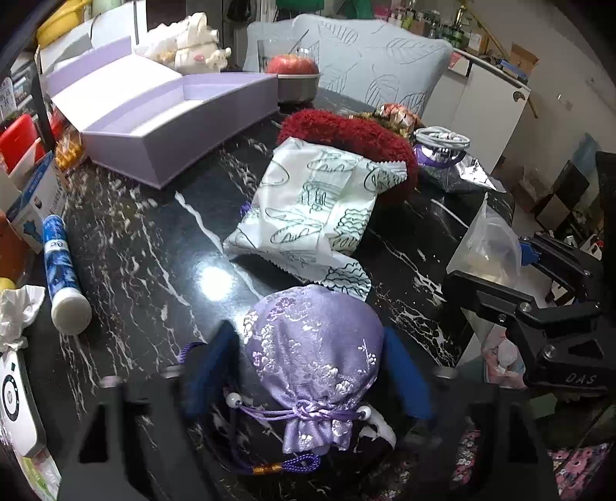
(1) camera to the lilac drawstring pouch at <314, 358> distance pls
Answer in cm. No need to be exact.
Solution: Roughly 8 centimeters.
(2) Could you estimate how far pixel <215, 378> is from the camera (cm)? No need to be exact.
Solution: Maybe 8 centimeters.
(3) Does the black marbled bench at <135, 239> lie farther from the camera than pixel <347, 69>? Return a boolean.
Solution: False
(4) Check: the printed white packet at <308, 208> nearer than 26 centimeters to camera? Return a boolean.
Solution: True
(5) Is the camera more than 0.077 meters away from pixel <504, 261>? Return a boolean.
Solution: True
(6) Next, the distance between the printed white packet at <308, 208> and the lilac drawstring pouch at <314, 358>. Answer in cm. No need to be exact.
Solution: They're about 8 centimeters apart.
